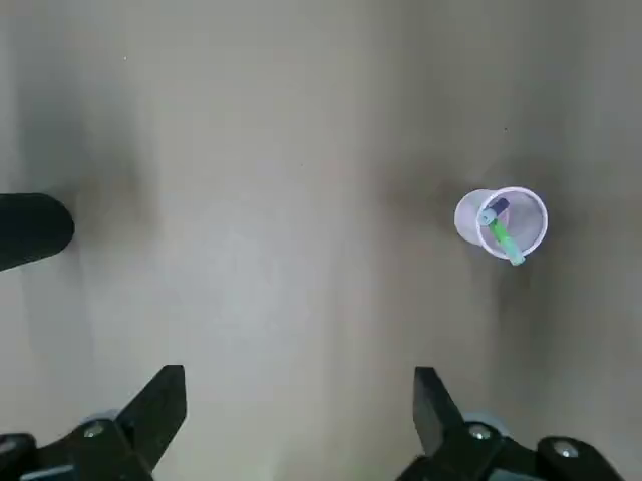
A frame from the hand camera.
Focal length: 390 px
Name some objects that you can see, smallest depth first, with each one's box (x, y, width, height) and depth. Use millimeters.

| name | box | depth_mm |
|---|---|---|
| black cylinder | [0, 193, 74, 78] | 491 |
| green marker | [489, 218, 36, 48] | 503 |
| white plastic cup | [454, 186, 94, 74] | 521 |

